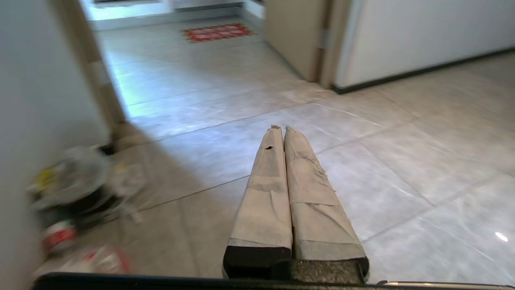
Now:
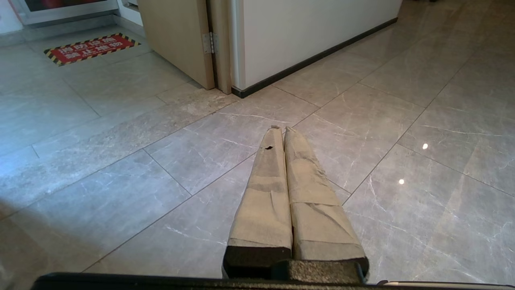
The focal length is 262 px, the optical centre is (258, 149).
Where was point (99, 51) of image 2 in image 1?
[222, 35]
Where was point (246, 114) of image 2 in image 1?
[340, 110]
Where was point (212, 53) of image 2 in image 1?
[321, 49]
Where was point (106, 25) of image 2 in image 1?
[230, 15]
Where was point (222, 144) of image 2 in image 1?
[312, 131]
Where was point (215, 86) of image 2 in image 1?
[316, 80]
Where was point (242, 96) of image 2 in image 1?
[339, 93]
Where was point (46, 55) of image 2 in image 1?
[182, 34]
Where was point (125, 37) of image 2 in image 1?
[243, 26]
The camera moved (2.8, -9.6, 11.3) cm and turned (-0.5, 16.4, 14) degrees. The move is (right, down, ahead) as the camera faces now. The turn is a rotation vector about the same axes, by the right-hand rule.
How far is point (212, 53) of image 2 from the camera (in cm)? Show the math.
Same point in image 1: (321, 49)
Lens distortion: small
With the camera's turn undone = (321, 49) rotated by (0.5, -16.4, -14) degrees = (220, 45)
Disparity in x = 220 - 212 = 8 px, too small to triangulate
Depth by eye: about 142.5 cm
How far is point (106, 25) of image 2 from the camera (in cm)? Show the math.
Same point in image 1: (230, 15)
Lens distortion: small
With the camera's turn undone = (230, 15) rotated by (0.5, -16.4, -14) degrees = (113, 21)
Disparity in x = 113 - 106 = 7 px, too small to triangulate
Depth by eye: about 248.0 cm
